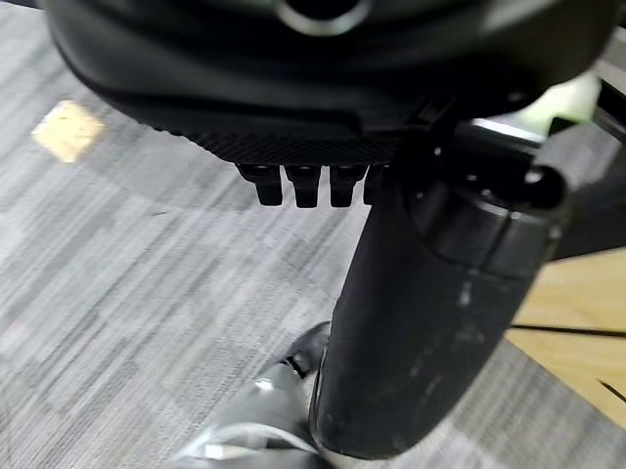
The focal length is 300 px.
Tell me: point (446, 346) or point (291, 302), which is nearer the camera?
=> point (446, 346)
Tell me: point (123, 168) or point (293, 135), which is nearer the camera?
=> point (293, 135)
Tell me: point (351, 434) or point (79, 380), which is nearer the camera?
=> point (351, 434)
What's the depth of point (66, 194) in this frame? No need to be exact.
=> 24 in
